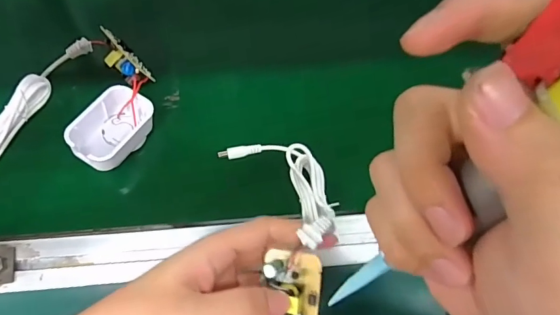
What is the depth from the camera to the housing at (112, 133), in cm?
35.7
